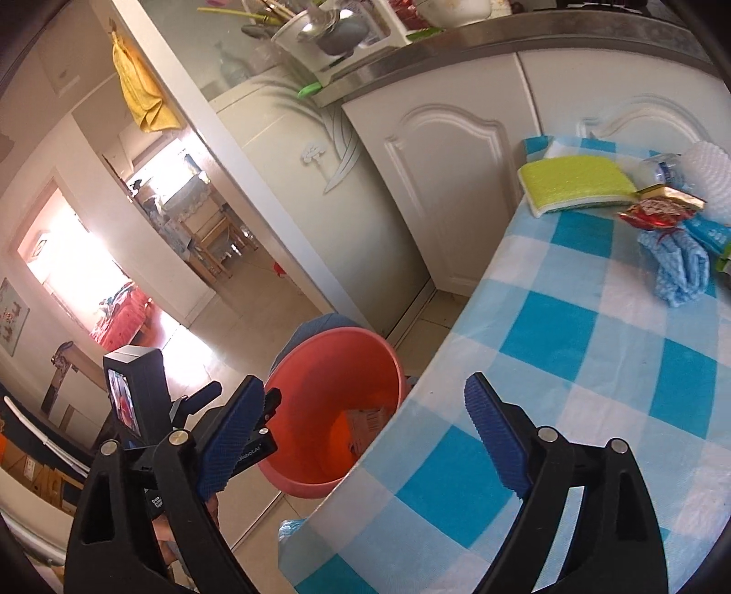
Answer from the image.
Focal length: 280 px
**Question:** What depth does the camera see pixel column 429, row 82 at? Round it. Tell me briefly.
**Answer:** Depth: 0.37 m.

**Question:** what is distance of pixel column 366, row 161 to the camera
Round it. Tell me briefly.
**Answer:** Somewhere near 0.71 m.

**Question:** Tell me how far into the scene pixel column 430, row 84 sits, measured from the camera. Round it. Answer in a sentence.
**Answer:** It's roughly 0.37 m from the lens.

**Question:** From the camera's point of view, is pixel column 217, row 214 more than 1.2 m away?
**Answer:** yes

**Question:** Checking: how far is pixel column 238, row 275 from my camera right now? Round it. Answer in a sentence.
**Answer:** That's 2.27 m.

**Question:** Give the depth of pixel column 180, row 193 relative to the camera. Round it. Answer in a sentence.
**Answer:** I'd say 1.77 m.

